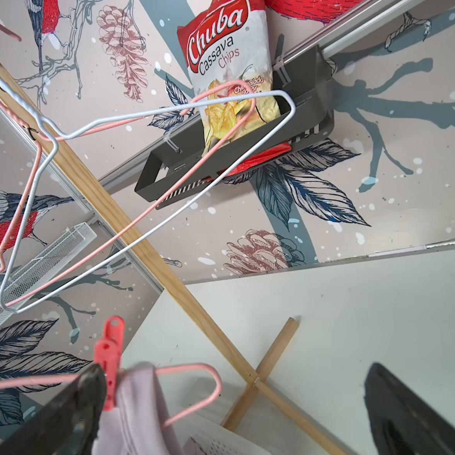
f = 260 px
Question: Does the robot need to move its hand up or down, as its camera sees things, to point at the white basket at x=222, y=445?
Answer: down

Question: What forward distance along the approach axis separates the fingertips from the white basket at x=222, y=445, in metres?
Answer: 0.131

Question: Relative to the gripper, how far over to the left or right is the white basket at x=222, y=445, in metres? Positive means left.
Answer: 0.016

